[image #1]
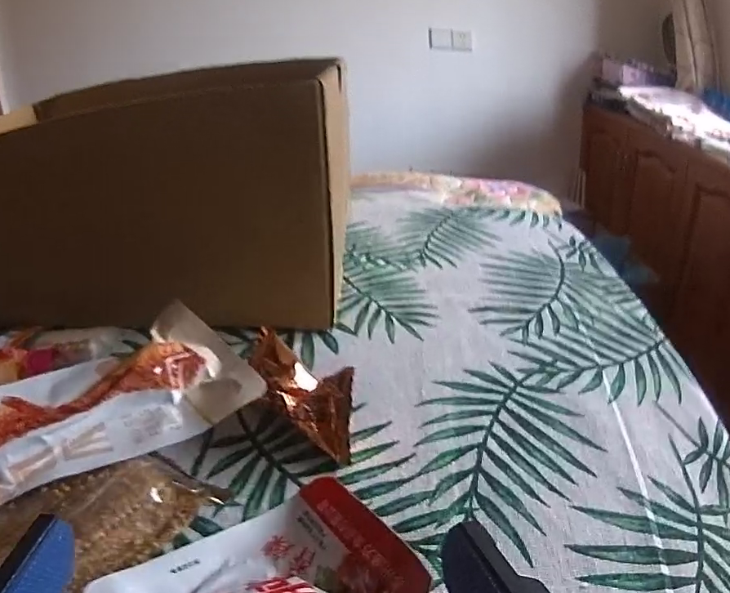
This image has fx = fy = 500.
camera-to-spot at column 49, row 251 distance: 227 millimetres
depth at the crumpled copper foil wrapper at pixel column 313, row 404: 180 millimetres
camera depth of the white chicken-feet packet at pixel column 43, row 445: 141 millimetres
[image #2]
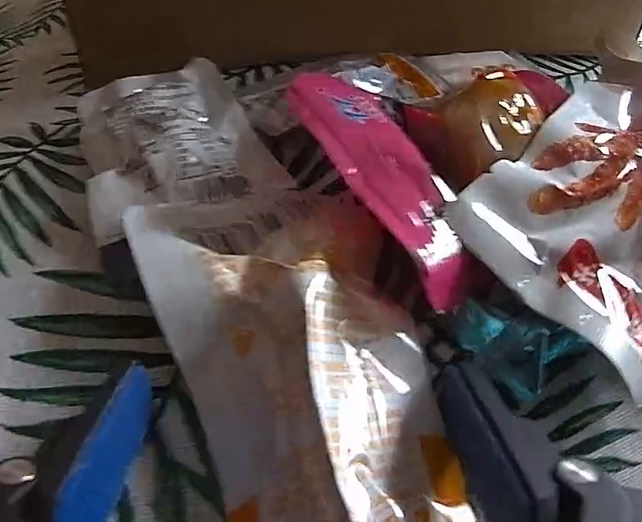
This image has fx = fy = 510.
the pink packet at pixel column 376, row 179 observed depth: 126 millimetres
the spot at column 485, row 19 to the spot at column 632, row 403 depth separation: 93 millimetres
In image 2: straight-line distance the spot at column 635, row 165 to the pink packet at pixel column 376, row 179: 91 millimetres
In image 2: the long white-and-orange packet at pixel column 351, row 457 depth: 94 millimetres
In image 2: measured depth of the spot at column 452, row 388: 102 millimetres
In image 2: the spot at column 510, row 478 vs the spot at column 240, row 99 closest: The spot at column 510, row 478
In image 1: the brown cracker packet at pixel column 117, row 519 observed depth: 126 millimetres
